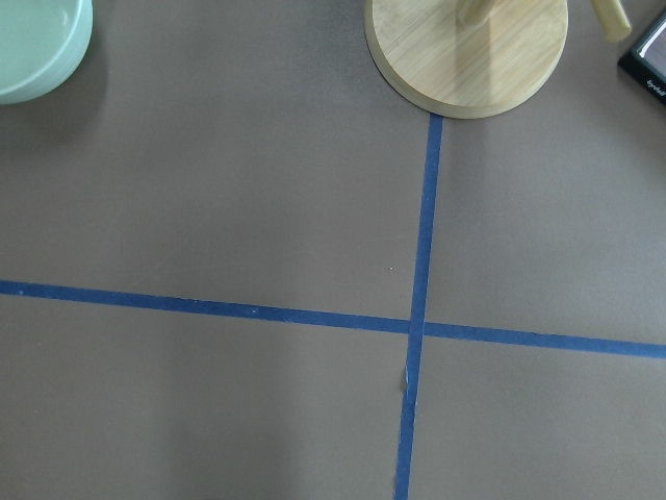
How far back from the lens is the point at (398, 157)?
Answer: 35.7cm
camera to the point at (205, 471) distance pls
Answer: 34.3cm
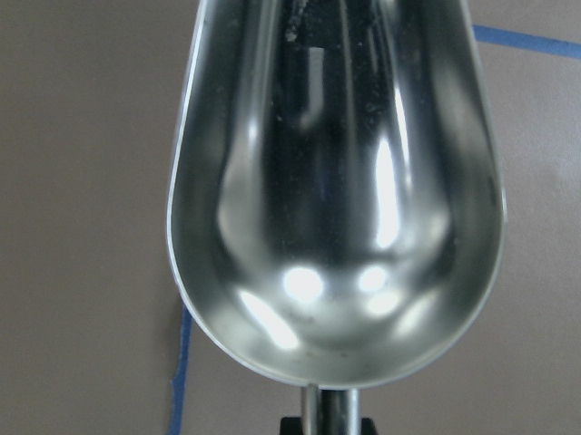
How far back from the lens is the point at (409, 196)?
Answer: 15.8cm
camera to the point at (164, 71) distance pls
Answer: 25.9cm
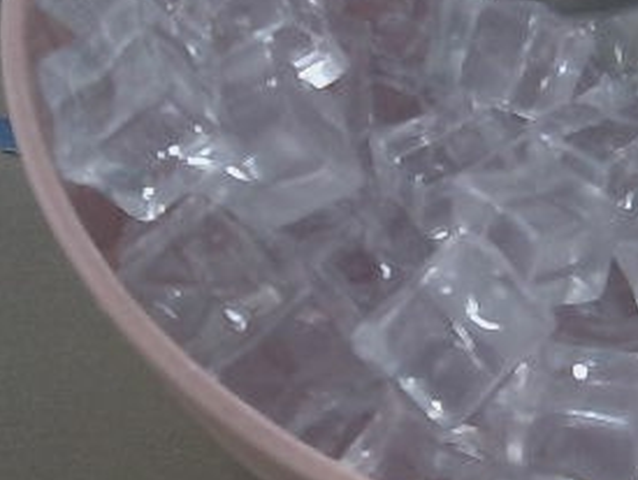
How far back from the lens is the point at (184, 10)?
Answer: 20.7cm
camera to the point at (386, 404) distance pls
Answer: 16.7cm
